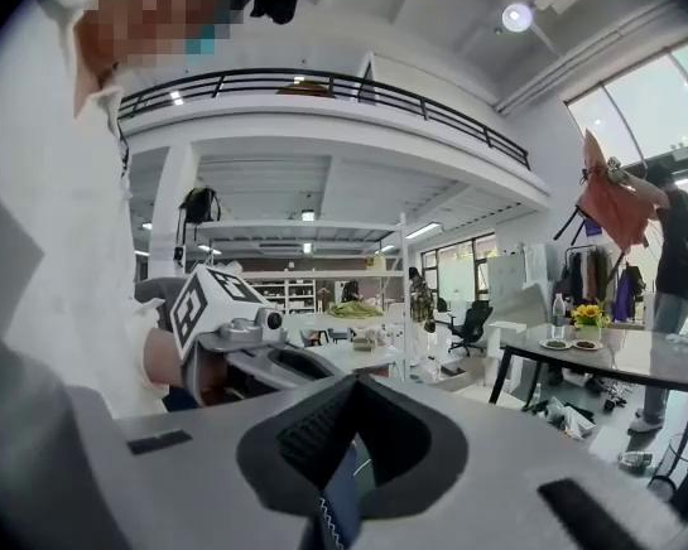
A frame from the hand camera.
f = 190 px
The point at (333, 114) lies at roughly 1.55 metres from the camera.
In the comparison between the point at (322, 367) and the point at (390, 367), the closer to the camera is the point at (322, 367).
The distance from the camera to the point at (519, 181) is 2.15 metres.
The distance between the lens and the point at (287, 228) is 1.93 metres.
The distance of the point at (333, 114) from the point at (500, 326) is about 2.60 metres.
The point at (500, 326) has a depth from the camera of 1.44 metres.
From the lens, the point at (510, 304) is about 2.81 metres away.
